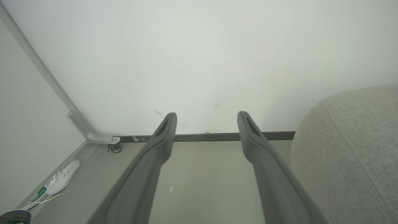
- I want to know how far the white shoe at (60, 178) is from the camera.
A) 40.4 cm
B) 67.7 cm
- B
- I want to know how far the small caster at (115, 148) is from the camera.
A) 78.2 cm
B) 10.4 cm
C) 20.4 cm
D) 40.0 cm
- A
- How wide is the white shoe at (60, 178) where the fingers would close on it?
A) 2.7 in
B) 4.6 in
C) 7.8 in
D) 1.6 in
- A
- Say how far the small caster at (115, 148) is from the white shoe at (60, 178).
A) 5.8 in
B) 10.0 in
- B
